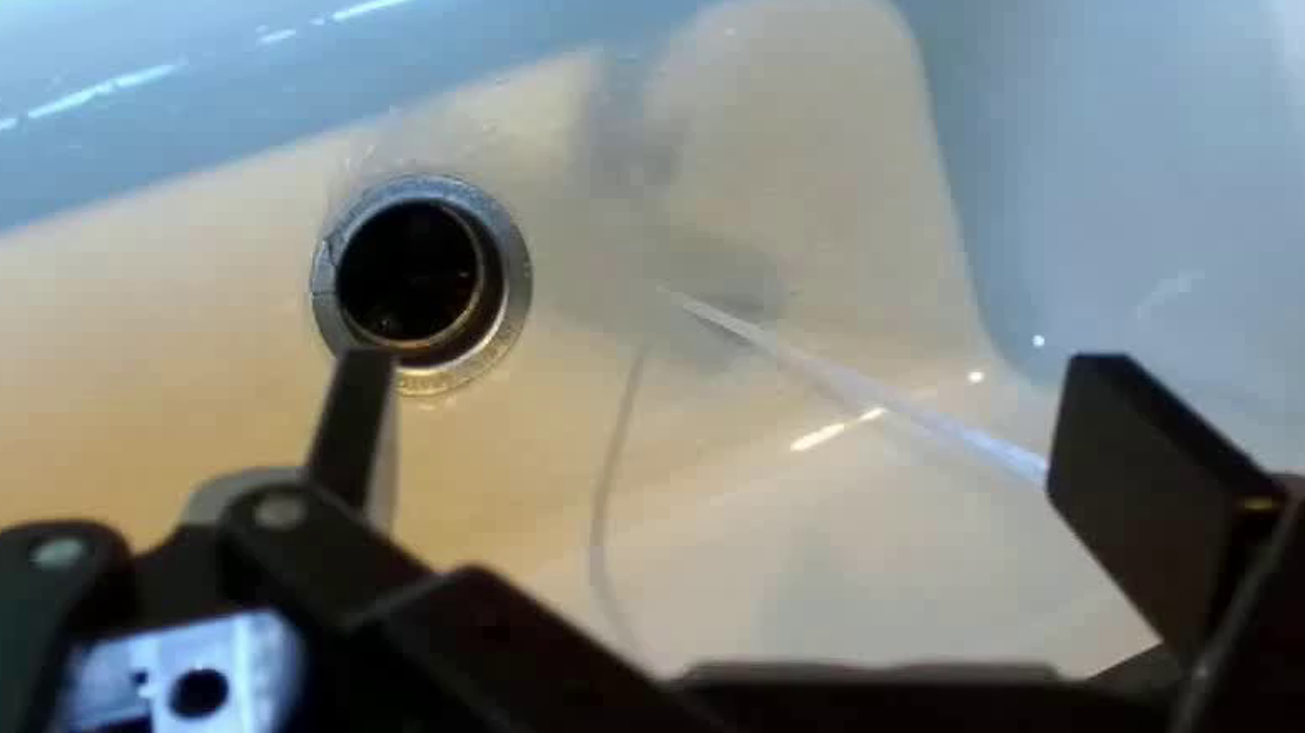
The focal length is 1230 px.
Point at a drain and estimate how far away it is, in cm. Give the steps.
Location: (420, 262)
Edges: (336, 225), (514, 337)
Apparent span = √((514 - 336)² + (337 - 225)²) = 210 px
Real span ≈ 10.9 cm
Depth = focal length × real span / apparent span = 1230 × 10.9 / 210 = 63.8 cm
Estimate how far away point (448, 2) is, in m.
0.595
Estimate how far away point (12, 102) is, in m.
0.547
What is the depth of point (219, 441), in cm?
60.1
